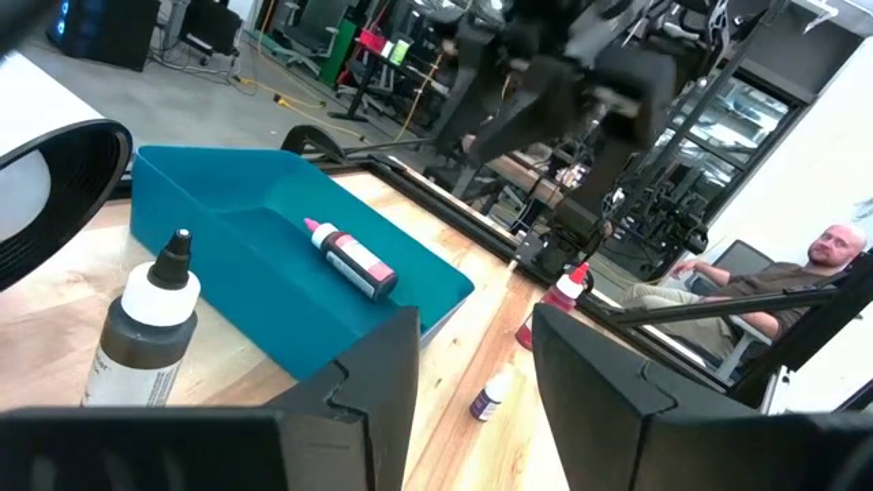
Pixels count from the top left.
Q: After going 5 inches forward, am I still short of the pink-topped food coloring bottle? Answer in JSON.
A: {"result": true}
Q: Quick one: lateral offset from the jaws to the pink-topped food coloring bottle? In inches, please. A rough figure will do. Answer in JSON. Count right as positive.
A: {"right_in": -4}
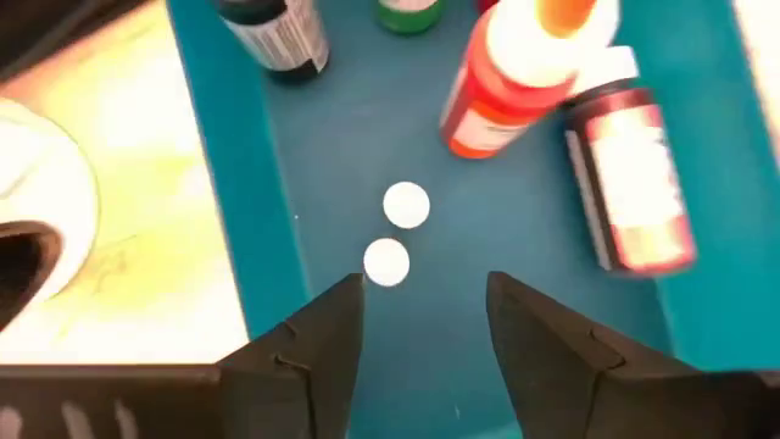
Q: After going 5 inches forward, am I still short of the white roll at pixel (35, 209)? Answer in JSON.
A: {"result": false}
Q: Quick one: lateral offset from the jaws to the white roll at pixel (35, 209)? In inches, please. A rough figure will do. Answer in JSON. Positive means right.
A: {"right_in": -7}
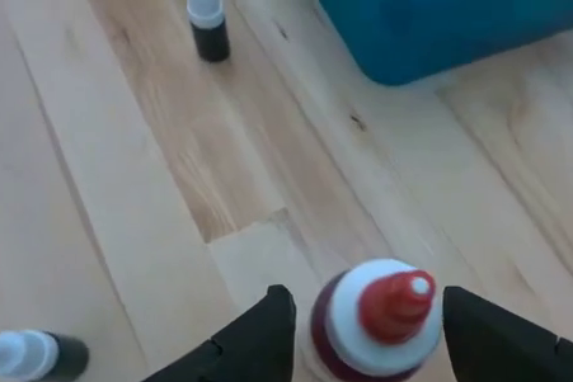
Q: Quick one: lateral offset from the jaws to the small dark-filled bottle at pixel (36, 358)? In inches, please. A rough figure will do. Answer in JSON. Count right as positive.
A: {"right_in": -4}
